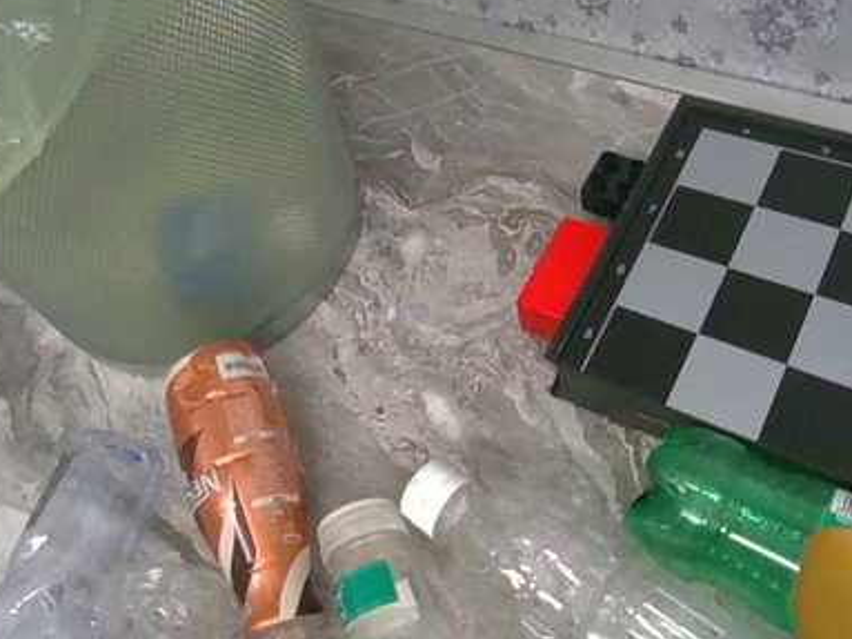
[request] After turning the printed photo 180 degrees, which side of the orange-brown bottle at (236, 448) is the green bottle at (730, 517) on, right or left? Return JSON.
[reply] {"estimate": "left"}
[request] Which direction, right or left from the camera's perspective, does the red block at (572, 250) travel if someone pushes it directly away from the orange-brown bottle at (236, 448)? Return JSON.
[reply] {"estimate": "right"}
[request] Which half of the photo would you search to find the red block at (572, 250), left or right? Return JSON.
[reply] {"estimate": "right"}
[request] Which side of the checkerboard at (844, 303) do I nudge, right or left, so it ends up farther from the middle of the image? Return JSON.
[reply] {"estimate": "left"}
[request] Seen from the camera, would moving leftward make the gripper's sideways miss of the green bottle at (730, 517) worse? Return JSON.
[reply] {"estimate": "yes"}
